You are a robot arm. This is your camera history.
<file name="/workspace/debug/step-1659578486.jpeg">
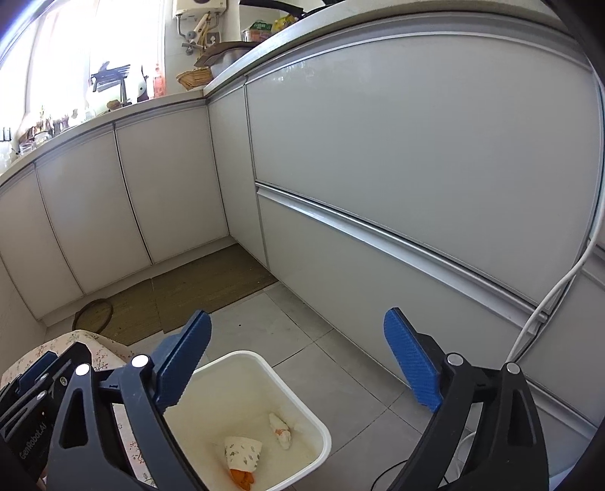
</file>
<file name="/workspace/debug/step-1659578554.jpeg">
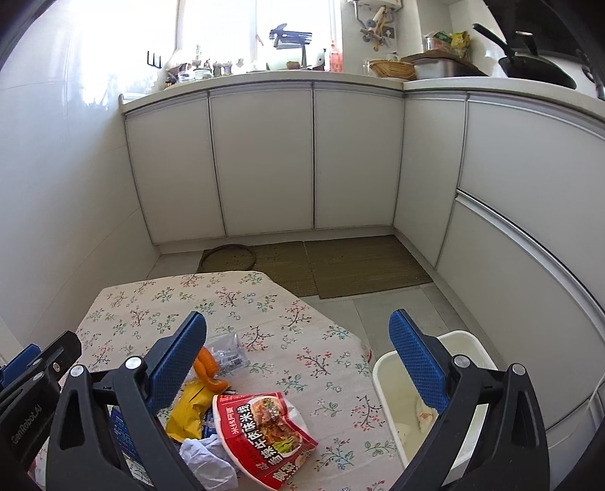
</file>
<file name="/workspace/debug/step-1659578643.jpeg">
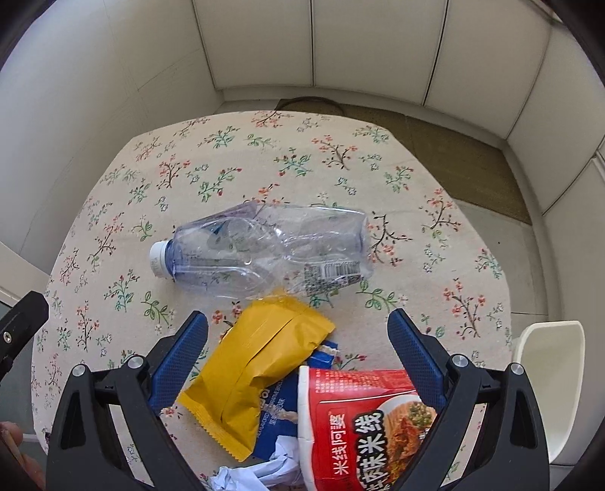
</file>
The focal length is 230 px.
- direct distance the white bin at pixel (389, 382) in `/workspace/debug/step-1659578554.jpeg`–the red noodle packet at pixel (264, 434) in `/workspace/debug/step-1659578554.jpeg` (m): 0.27
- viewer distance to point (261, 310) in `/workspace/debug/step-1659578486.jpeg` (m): 0.77
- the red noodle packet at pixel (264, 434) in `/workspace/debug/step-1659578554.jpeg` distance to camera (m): 0.19
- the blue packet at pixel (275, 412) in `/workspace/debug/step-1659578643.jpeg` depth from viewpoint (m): 0.13
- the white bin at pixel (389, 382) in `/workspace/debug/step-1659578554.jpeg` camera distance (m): 0.36
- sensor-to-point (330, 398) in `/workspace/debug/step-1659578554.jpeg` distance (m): 0.27
